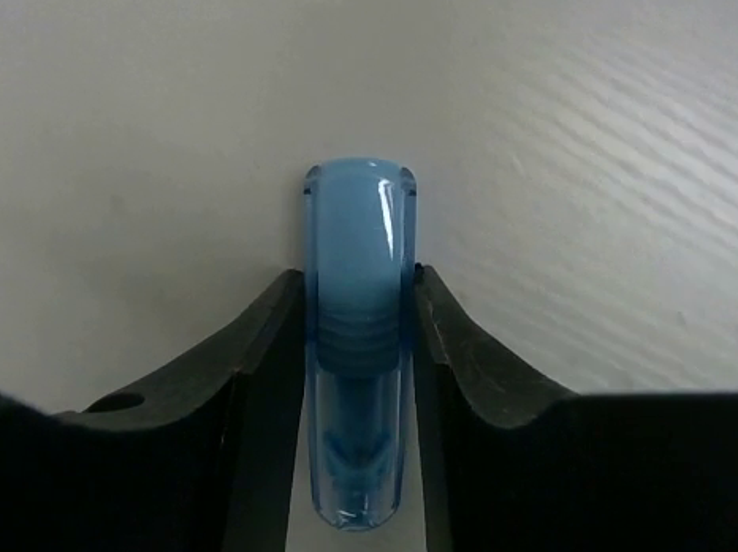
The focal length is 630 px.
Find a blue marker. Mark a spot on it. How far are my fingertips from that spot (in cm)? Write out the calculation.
Where the fingertips would meet: at (361, 283), depth ≈ 14.9 cm
Blue marker: at (360, 198), depth ≈ 13.7 cm
Forward = object depth − fingertip depth = 13.7 − 14.9 = -1.2 cm
Right of the fingertips ≈ 0.0 cm
Down from the fingertips ≈ -2.0 cm
Distance = √(forward² + right² + down²) = √((-1.2)² + 0.0² + (-2.0)²) = 2.3 cm
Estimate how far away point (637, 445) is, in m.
0.032
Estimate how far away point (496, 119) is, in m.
0.150
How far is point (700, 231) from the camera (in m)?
0.146
